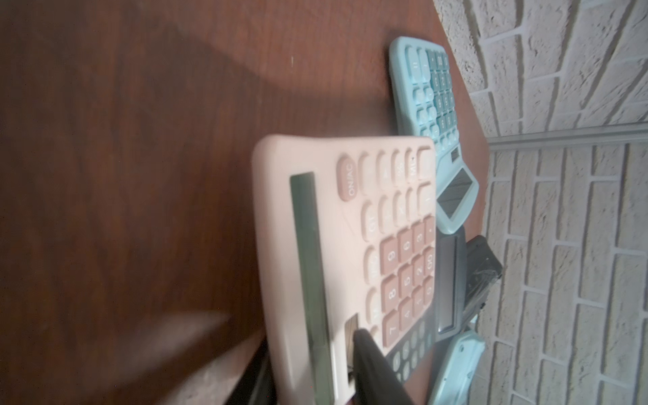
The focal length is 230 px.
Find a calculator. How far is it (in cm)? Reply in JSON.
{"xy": [419, 66], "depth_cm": 16.8}
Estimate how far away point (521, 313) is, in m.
0.589
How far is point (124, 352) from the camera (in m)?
0.074
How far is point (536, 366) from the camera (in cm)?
56.4
